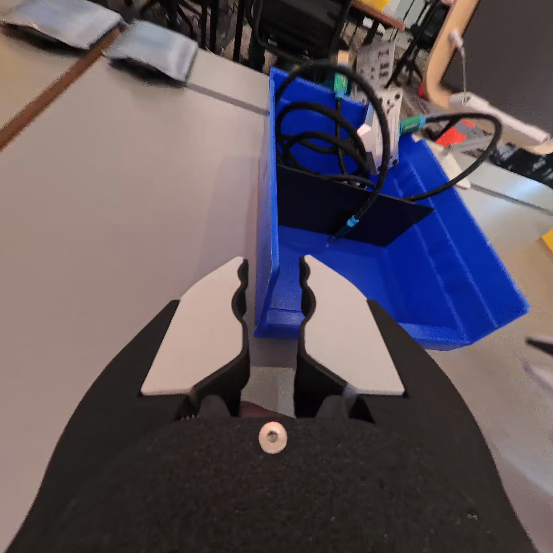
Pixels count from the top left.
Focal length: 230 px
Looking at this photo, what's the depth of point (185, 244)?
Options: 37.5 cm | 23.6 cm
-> 23.6 cm
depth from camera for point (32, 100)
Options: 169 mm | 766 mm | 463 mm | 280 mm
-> 280 mm
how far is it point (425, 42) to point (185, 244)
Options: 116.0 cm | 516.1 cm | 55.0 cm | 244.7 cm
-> 516.1 cm
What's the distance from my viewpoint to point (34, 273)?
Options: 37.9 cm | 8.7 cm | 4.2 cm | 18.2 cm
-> 18.2 cm
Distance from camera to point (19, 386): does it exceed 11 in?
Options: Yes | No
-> No
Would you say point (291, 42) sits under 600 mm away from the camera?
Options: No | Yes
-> No
